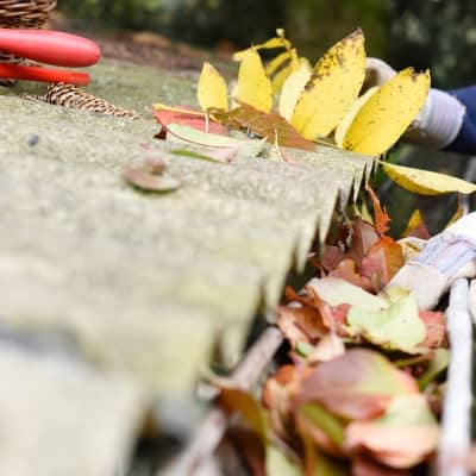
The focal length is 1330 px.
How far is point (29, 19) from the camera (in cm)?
148.8
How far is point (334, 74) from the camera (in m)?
1.413
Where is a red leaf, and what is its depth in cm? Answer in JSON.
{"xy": [356, 384], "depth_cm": 101.6}
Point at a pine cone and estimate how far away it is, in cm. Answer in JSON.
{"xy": [85, 101], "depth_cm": 142.0}
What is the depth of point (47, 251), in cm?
93.9
